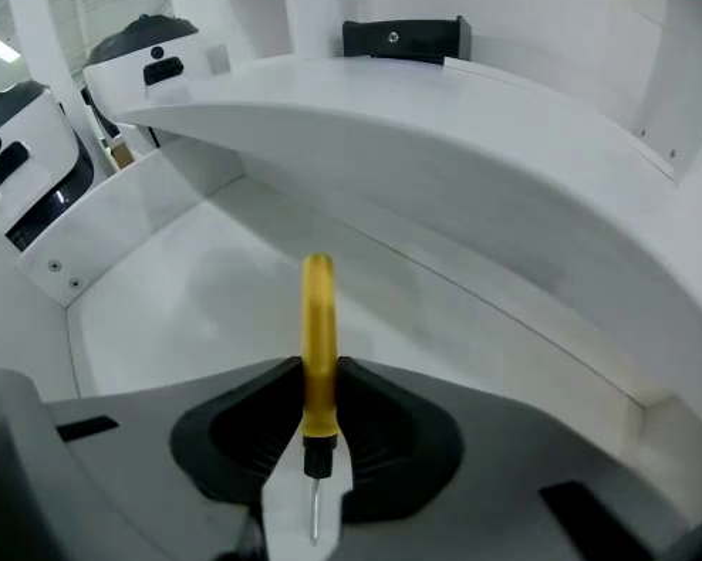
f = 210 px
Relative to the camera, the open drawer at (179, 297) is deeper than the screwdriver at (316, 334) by 3.9 centimeters.
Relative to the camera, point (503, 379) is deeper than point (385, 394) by 5.4 centimeters.
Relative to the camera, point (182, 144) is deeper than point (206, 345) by 2.9 centimeters.
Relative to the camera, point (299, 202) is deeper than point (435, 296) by 5.1 centimeters.
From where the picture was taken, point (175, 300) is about 14.5 centimeters away.
